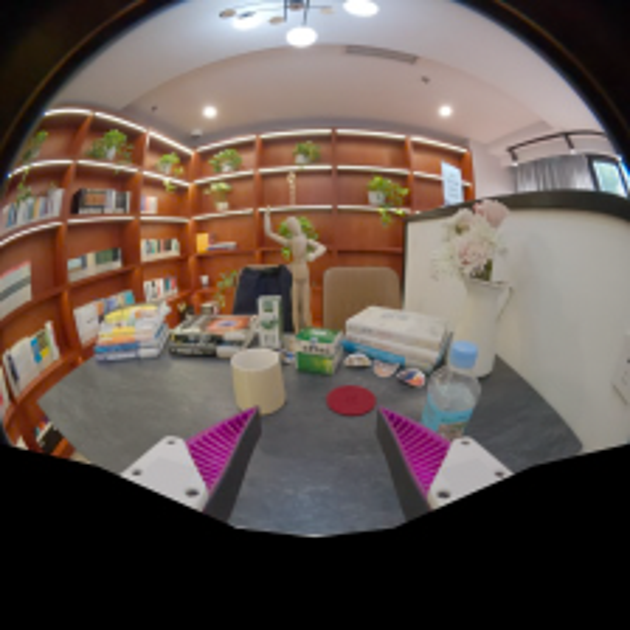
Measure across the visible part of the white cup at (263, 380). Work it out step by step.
True size ~ 8.3 cm
Edges: (233, 384), (284, 379)
Size in pixels = sqrt((284 - 233)**2 + (384 - 379)**2) = 51 px
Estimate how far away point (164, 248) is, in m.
2.13
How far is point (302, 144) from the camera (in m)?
2.03
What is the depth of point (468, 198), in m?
2.15
